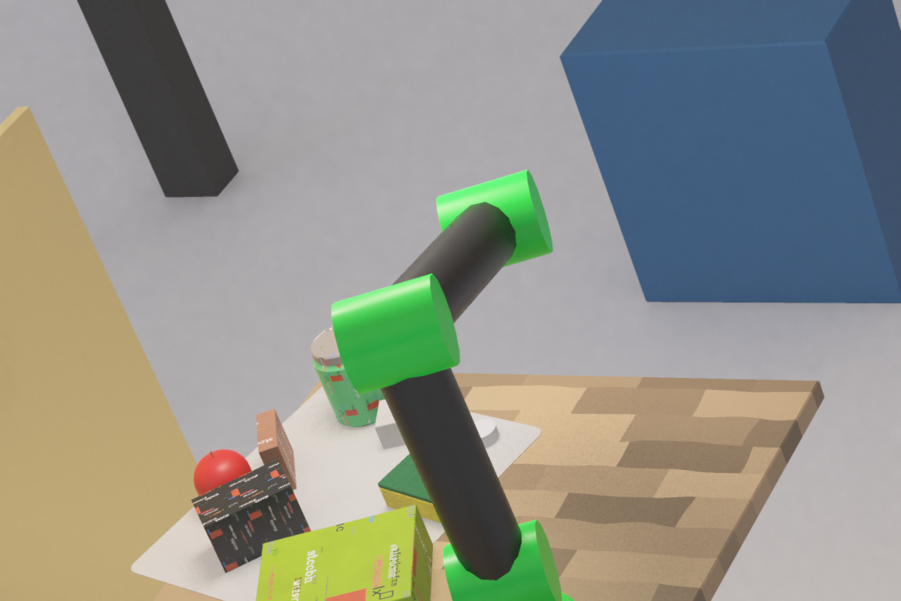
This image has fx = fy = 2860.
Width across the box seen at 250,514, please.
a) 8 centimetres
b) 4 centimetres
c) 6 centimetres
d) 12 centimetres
d
